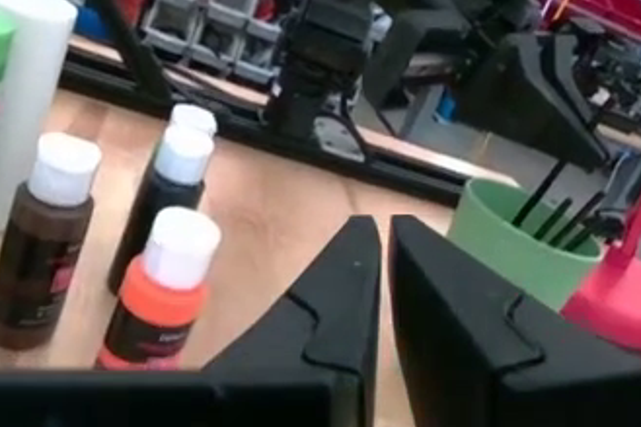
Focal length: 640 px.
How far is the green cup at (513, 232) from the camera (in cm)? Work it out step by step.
True span ~ 7.6 cm
Edge pixels: (462, 197), (582, 280)
Span in the image = sqrt((582 - 462)**2 + (280 - 197)**2) = 146 px
Distance from the camera = focal length * true span / span in the image = 640 * 7.6 / 146 = 33.3 cm
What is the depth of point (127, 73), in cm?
60.9
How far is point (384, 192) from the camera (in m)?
0.653
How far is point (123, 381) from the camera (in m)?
0.035
